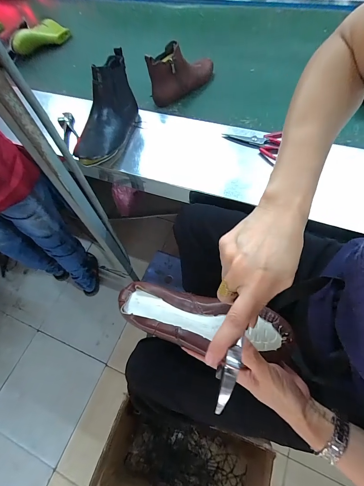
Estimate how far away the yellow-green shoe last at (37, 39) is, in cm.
100.2
